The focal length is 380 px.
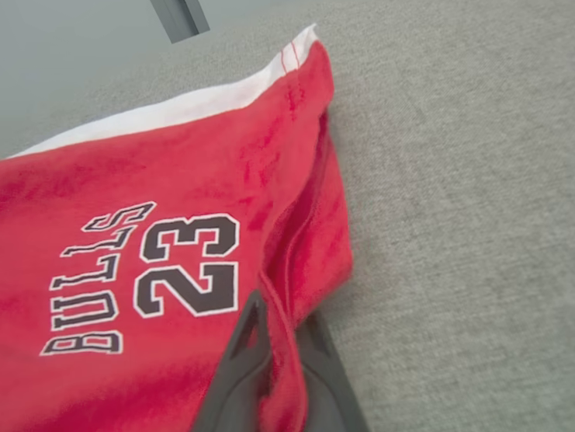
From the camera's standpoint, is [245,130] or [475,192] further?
[245,130]

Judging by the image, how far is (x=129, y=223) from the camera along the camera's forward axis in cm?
12.7

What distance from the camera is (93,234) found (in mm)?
127

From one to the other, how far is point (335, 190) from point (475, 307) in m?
0.048

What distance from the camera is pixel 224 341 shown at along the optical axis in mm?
90

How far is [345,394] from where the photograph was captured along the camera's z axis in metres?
0.065

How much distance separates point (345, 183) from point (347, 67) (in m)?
0.075

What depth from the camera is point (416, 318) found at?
8.8cm

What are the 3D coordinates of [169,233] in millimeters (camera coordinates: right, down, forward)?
(-37, 6, 119)

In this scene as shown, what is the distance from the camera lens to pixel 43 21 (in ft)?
1.906

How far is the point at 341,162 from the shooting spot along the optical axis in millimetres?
130

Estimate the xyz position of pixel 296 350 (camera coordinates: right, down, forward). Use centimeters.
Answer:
(0.2, 2.7, 7.4)

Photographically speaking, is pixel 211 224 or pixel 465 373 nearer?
pixel 465 373

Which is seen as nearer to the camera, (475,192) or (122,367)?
(122,367)

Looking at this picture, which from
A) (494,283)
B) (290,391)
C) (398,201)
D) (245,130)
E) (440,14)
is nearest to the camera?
(290,391)

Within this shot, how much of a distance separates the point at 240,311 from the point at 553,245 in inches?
2.98

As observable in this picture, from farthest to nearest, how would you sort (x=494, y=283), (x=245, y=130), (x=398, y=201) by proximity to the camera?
(x=245, y=130) > (x=398, y=201) > (x=494, y=283)

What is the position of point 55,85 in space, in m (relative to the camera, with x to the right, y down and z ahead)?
(-0.387, -0.216, 0.644)

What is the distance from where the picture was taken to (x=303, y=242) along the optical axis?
0.333ft

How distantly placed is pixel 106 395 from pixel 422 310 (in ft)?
0.251

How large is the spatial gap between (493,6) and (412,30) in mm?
36

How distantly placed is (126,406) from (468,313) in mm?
82

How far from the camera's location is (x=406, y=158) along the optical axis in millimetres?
124
